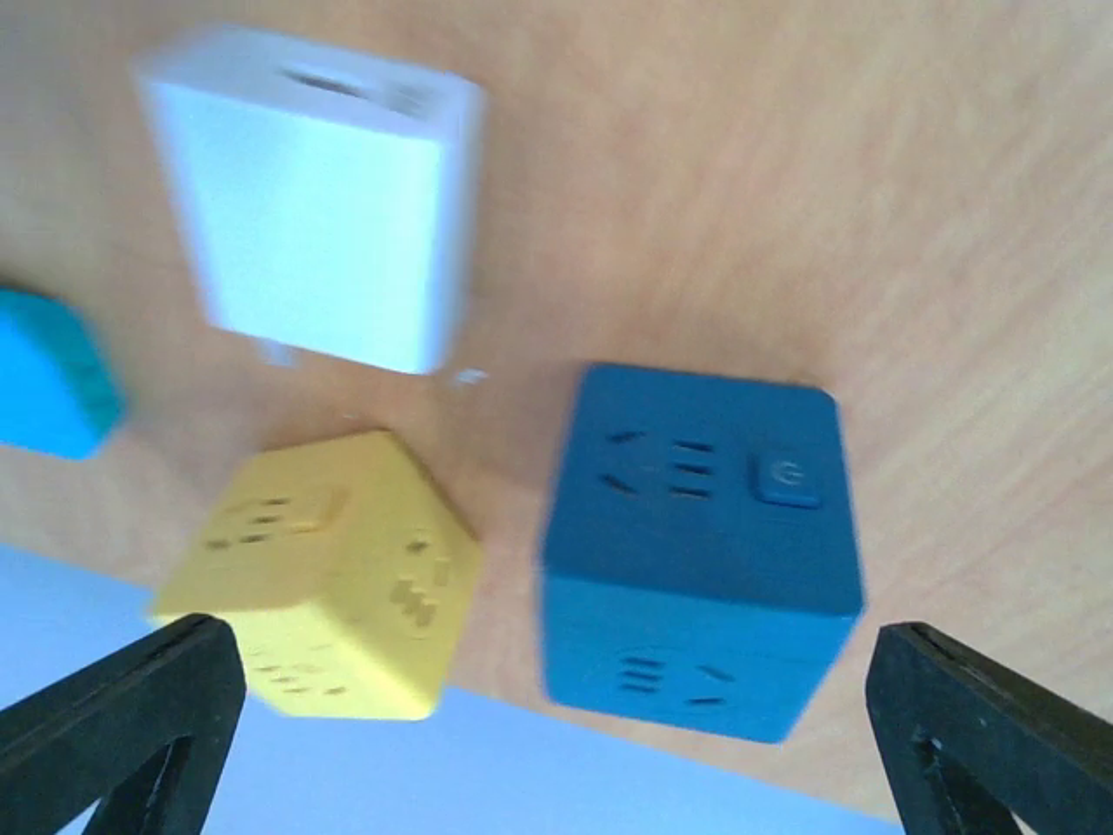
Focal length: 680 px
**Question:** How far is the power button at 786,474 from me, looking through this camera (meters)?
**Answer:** around 0.136 m

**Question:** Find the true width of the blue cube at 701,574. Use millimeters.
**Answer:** around 57 mm

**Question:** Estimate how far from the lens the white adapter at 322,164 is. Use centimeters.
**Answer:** around 10.8 cm

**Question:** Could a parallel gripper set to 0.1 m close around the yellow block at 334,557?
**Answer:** yes

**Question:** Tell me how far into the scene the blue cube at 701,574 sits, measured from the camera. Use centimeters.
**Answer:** around 12.1 cm

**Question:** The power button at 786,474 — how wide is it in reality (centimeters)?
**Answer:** around 1.2 cm

